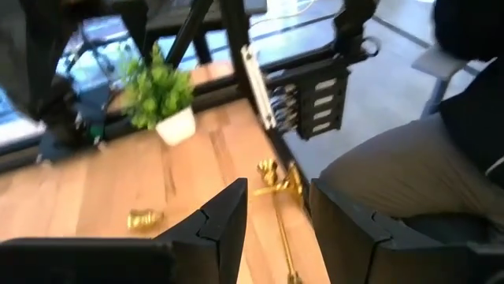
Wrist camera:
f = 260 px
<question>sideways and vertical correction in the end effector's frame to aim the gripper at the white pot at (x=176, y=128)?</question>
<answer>15 cm to the left, then 7 cm down.</answer>
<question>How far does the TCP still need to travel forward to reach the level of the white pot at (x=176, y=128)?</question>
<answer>34 cm.</answer>
